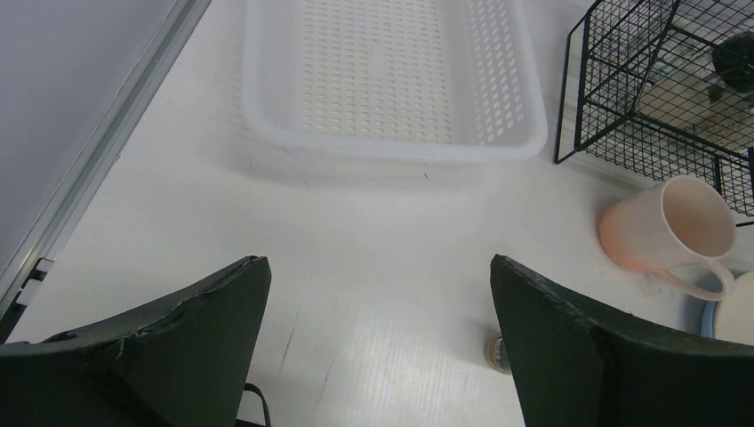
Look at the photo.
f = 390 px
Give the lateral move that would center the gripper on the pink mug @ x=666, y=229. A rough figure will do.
Right 27 centimeters
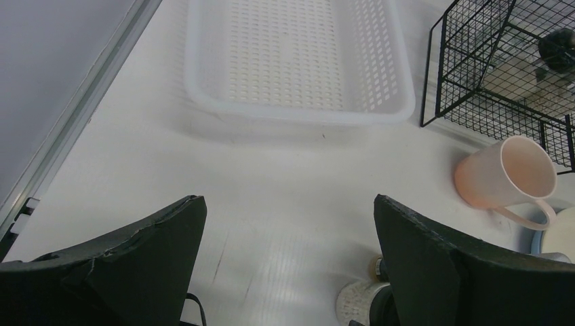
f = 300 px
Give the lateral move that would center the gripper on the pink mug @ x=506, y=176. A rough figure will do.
Right 27 centimeters
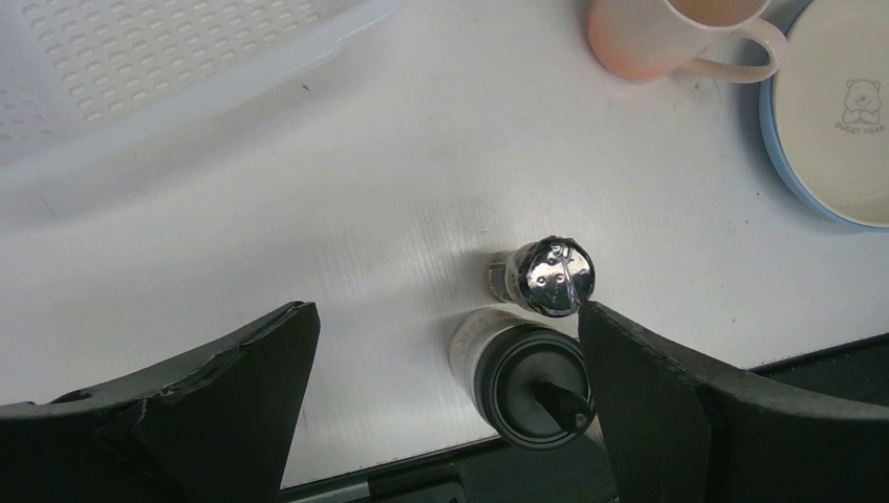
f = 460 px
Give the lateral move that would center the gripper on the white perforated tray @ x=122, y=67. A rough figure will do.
Left 22 centimeters
